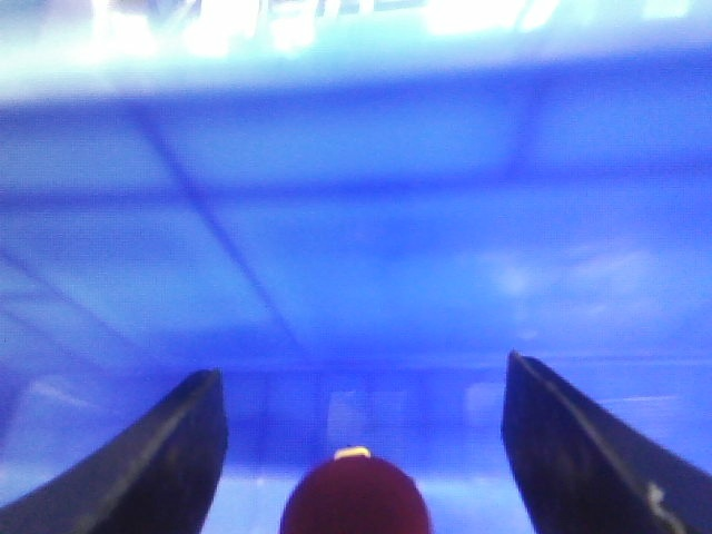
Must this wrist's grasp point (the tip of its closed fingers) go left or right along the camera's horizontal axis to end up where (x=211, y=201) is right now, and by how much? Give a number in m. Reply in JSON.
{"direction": "left", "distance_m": 0.034}

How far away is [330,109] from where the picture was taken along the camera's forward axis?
10.3cm

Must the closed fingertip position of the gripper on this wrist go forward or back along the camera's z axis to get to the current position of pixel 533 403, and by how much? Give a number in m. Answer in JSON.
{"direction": "back", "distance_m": 0.017}

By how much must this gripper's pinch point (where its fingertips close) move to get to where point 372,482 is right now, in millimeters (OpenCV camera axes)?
(3, 30, 32)

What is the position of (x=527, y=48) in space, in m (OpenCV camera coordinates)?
(0.030, -0.037, 0.098)

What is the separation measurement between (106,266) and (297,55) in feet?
0.261

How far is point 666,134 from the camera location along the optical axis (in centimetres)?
10.4

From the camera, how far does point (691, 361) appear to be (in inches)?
7.83

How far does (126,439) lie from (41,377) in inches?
6.60

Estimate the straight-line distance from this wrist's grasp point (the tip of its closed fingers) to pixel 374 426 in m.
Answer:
0.110

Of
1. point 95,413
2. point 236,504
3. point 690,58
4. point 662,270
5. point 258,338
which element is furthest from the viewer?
point 95,413

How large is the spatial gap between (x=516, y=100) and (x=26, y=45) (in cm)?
11.7

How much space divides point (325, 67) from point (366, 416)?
0.157 m

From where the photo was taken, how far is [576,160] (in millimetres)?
110

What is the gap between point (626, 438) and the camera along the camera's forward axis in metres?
0.082

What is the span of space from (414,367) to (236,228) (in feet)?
0.351

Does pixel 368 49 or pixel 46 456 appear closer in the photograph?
pixel 368 49

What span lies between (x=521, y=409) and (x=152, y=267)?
0.099m

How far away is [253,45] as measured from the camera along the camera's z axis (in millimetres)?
112

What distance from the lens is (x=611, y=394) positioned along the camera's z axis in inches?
8.43

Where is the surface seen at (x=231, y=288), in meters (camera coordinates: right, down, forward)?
(-0.037, 0.010, 0.156)

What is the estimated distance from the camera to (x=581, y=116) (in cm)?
10.1

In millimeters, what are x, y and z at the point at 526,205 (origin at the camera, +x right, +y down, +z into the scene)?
(37, -11, 121)

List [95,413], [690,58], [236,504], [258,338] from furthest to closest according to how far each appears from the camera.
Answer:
[95,413]
[236,504]
[258,338]
[690,58]

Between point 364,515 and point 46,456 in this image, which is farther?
point 46,456

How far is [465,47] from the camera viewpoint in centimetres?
9.9

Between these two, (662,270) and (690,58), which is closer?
(690,58)
